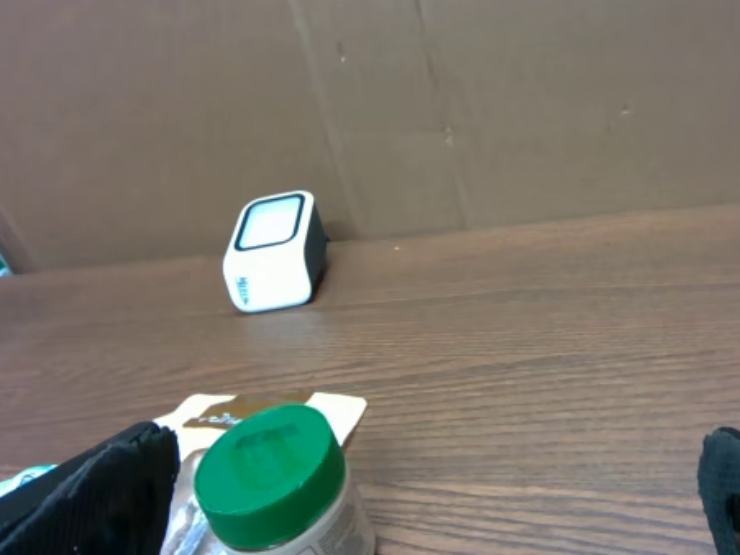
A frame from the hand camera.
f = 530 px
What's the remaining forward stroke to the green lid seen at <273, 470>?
91 mm

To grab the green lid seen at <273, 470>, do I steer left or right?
Left

